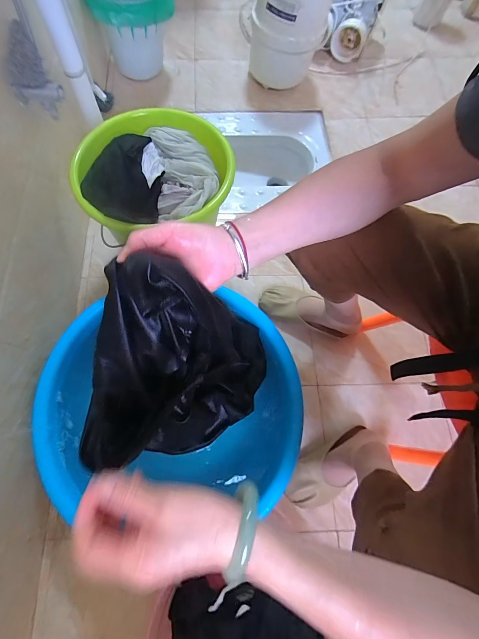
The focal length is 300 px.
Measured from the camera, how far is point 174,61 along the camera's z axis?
1015mm

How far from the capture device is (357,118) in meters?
1.04

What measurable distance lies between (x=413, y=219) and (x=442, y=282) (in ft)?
0.34

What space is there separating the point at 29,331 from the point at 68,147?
43.0cm

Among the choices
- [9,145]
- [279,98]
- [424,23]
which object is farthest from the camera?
[424,23]

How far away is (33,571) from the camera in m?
0.57

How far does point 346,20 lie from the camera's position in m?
1.00

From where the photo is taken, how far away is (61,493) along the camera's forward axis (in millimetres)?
506

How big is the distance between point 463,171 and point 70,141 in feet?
2.48

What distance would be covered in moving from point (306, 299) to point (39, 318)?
2.034 feet

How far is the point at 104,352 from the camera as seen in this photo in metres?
0.29

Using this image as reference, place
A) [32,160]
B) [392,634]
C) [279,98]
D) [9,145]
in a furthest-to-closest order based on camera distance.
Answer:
[279,98], [32,160], [9,145], [392,634]

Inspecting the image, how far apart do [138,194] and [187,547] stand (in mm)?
520

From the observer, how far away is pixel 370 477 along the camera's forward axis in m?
0.51

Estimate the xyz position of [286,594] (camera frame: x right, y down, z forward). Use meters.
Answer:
(0.032, 0.202, 0.245)

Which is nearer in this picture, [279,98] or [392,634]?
[392,634]

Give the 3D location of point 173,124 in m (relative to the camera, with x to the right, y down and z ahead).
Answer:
(-0.146, -0.426, 0.608)

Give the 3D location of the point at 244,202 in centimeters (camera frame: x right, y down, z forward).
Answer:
(1.0, -36.5, 90.2)

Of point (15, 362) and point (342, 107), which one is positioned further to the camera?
point (342, 107)

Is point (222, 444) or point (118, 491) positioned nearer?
point (118, 491)

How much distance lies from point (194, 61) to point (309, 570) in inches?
55.73

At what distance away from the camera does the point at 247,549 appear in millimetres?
248

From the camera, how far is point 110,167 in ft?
1.69
